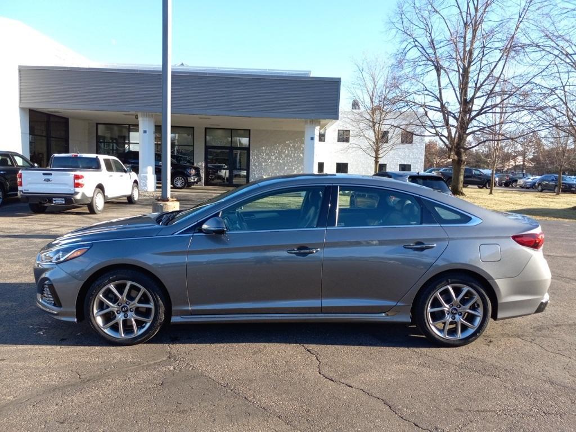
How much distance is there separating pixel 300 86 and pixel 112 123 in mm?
12272

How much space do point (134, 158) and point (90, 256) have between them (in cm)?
2065

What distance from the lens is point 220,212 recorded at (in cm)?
396

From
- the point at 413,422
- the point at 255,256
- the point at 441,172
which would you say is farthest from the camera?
the point at 441,172

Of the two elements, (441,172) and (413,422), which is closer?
(413,422)

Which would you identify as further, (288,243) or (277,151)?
(277,151)

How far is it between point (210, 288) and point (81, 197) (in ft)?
29.8

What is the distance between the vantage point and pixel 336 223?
13.0 feet

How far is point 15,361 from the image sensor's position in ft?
11.7

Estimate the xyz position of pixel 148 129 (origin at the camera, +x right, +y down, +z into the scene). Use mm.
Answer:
(-6137, -3806, 18281)

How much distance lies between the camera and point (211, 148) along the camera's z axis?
81.7ft

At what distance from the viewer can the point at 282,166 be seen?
2570cm

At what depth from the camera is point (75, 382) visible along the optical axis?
3.26m

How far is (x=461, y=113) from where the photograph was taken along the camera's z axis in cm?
2152

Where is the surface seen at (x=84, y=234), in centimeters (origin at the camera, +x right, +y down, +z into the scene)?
(-198, 18, 403)

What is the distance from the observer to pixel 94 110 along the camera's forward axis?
58.1 feet

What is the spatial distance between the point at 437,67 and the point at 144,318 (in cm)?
2232

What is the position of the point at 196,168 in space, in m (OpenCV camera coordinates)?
(-5.07, -2.62, 22.84)

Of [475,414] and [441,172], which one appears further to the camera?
[441,172]

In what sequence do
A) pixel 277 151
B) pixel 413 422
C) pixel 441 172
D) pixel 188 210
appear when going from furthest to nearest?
1. pixel 441 172
2. pixel 277 151
3. pixel 188 210
4. pixel 413 422

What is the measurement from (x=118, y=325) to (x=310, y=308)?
5.89 ft

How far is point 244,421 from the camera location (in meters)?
2.83

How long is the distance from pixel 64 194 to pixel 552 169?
49.9 meters
